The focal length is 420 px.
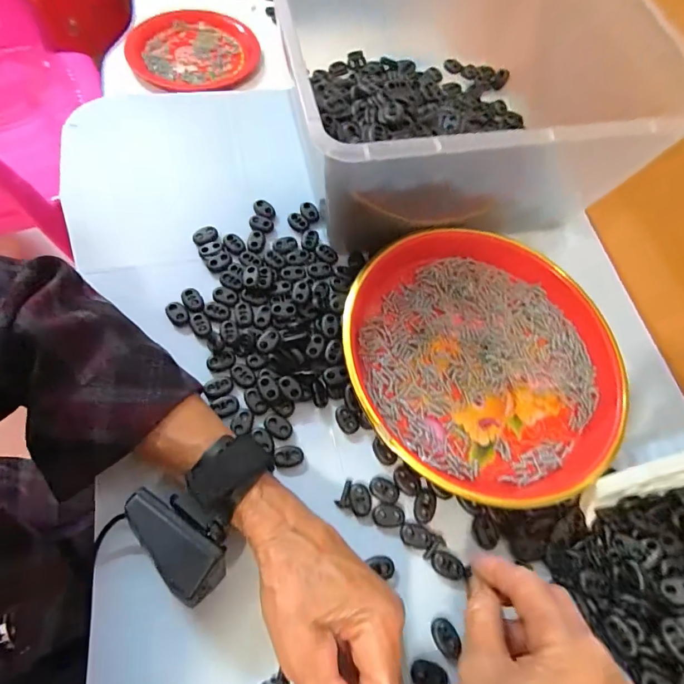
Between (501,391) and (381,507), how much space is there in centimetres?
12.8

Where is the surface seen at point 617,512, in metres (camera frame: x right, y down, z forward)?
(0.190, 0.117, 0.293)

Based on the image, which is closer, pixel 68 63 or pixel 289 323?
pixel 289 323

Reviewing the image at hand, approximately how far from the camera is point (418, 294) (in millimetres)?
352

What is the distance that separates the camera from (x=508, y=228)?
0.392m

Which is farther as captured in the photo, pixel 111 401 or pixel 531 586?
pixel 111 401

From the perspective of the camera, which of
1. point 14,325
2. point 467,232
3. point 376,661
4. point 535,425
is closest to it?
point 376,661

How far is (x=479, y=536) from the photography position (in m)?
0.293

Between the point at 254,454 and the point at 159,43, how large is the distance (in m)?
0.606

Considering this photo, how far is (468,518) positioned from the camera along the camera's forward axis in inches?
11.73

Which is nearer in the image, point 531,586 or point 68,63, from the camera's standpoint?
point 531,586

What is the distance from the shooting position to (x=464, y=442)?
30.6 cm

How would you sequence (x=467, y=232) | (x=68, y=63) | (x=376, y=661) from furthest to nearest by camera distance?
(x=68, y=63) → (x=467, y=232) → (x=376, y=661)

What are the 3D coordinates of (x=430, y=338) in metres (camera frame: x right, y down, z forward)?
(0.071, -0.003, 0.338)

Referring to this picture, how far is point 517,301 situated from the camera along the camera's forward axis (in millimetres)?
370

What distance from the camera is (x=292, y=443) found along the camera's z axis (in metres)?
0.307

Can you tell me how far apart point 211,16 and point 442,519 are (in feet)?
2.318

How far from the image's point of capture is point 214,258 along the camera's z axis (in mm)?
358

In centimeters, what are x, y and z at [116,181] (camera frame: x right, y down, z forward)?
(-24.8, -17.7, 46.6)

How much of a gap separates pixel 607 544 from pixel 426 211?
0.271 meters

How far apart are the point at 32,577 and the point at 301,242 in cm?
29.9

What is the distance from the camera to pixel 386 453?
30.9 cm

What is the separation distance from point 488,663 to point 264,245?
12.59 inches
